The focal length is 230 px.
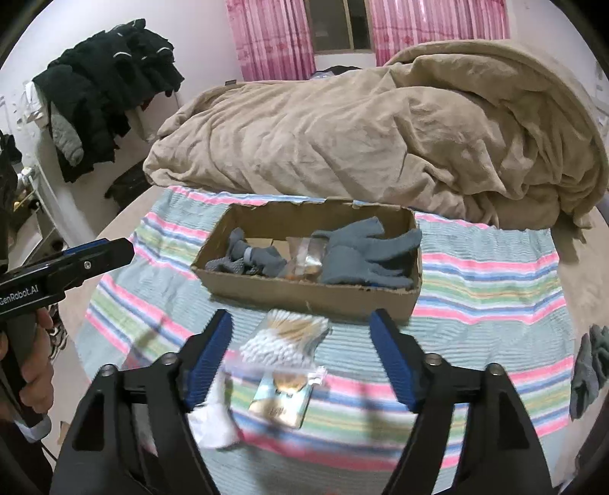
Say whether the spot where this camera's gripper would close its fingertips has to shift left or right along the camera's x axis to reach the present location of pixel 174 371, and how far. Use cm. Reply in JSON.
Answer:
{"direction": "left", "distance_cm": 4.7}

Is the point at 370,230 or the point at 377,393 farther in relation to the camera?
the point at 370,230

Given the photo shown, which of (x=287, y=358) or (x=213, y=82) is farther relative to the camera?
(x=213, y=82)

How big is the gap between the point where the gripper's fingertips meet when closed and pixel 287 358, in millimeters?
71

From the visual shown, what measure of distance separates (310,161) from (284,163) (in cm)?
5.3

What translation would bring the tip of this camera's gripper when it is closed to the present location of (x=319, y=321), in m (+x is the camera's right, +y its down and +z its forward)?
(0.017, 0.035, 0.096)

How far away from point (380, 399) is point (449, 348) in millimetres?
92

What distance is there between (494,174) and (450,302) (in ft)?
0.716

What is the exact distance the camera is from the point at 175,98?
1431mm

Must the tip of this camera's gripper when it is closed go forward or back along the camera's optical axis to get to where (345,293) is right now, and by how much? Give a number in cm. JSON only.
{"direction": "forward", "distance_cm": 7.8}

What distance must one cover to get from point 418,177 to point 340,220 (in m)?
0.144

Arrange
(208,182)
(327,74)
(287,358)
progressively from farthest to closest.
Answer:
(327,74)
(208,182)
(287,358)

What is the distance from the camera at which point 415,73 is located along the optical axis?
1.052 ft

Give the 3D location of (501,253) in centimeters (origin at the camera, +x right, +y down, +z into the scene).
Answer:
(30.0, 0.7, 25.5)

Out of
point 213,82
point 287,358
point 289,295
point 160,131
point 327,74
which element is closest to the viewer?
point 287,358

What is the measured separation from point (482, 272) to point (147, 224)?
0.596 meters

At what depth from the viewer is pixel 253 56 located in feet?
6.588

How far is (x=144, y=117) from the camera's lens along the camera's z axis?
115.1 centimetres

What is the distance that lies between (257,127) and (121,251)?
459 mm

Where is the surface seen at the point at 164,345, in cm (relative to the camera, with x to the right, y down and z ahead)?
(-17.1, 12.1, 24.0)

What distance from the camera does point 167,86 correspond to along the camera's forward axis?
1.148 meters

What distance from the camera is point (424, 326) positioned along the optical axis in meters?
0.222

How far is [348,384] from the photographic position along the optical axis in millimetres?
198

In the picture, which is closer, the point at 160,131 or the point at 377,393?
the point at 377,393

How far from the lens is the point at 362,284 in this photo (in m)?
0.217

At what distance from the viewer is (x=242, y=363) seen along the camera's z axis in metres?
0.187

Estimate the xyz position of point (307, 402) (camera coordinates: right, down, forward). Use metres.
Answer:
(0.006, 0.146, 0.189)
